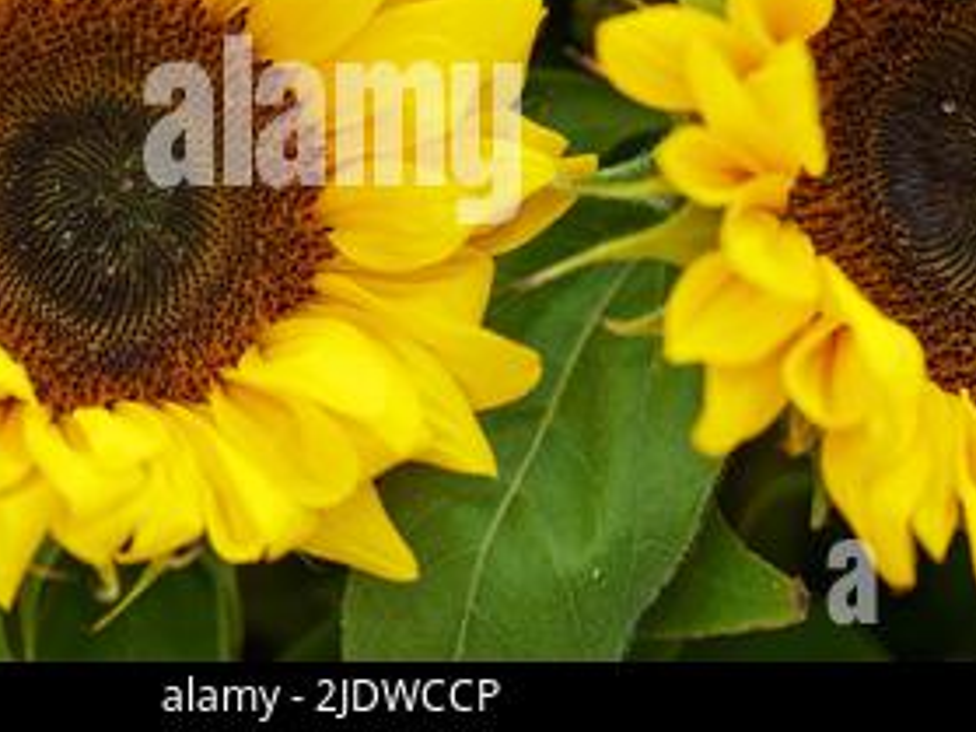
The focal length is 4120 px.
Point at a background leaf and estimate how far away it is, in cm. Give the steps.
Pixel: (554, 488)
Opposite edges: (467, 656), (662, 271)
Size in pixels = √((662 - 467)² + (656 - 271)²) = 432 px
True size ≈ 6.2 cm
Distance from the camera = focal length × true size / size in pixels = 4120 × 6.2 / 432 = 59.1 cm
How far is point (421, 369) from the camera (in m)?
0.573
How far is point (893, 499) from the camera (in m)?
0.539
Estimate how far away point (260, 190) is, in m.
0.602
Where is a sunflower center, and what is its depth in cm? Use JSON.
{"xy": [75, 201], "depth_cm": 60.4}
